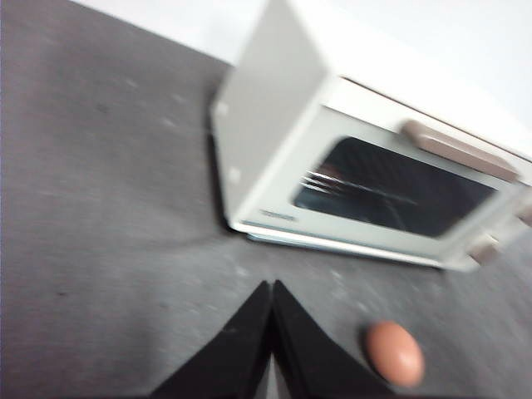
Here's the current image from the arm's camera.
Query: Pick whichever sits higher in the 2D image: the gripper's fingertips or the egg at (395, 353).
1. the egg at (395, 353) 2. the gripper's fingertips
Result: 2
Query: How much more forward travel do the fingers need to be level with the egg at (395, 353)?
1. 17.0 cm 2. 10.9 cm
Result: 1
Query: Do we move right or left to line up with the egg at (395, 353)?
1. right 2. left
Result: 1
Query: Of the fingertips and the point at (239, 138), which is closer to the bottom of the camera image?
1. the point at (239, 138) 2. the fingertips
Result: 2
